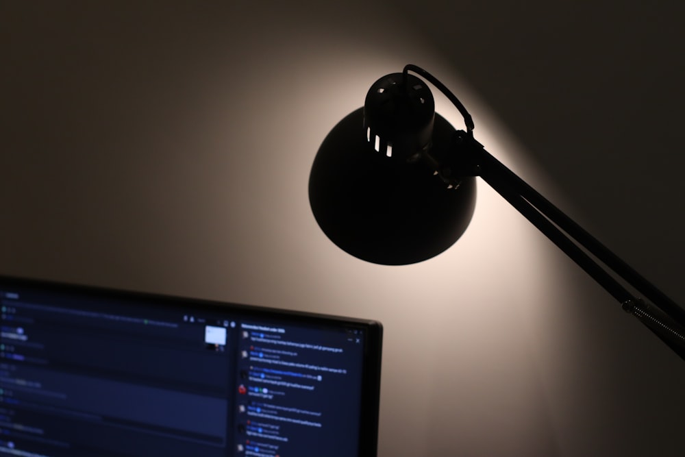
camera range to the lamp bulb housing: 78.6cm.
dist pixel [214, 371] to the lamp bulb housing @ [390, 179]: 41.5cm.
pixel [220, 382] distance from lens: 105.8cm.
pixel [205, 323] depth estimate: 105.6cm.
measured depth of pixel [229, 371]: 105.4cm.
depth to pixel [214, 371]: 105.9cm.
